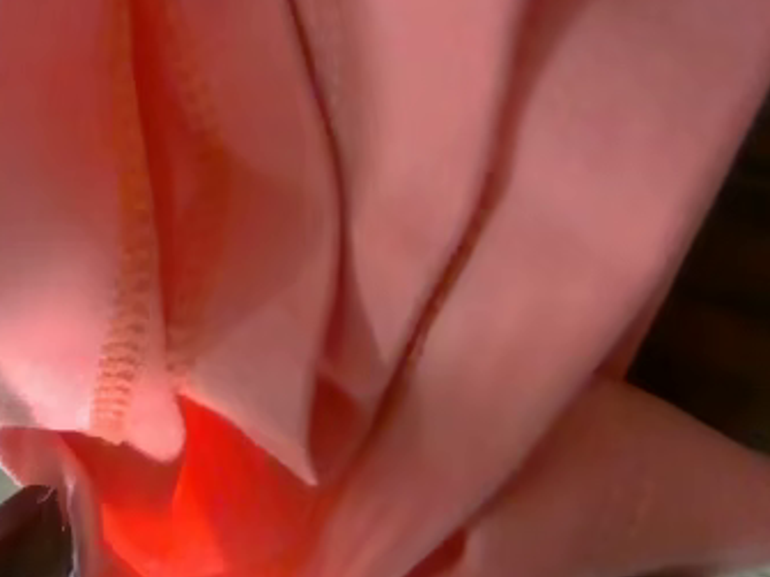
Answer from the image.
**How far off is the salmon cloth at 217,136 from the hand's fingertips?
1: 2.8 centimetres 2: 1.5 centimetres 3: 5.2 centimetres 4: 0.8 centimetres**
3

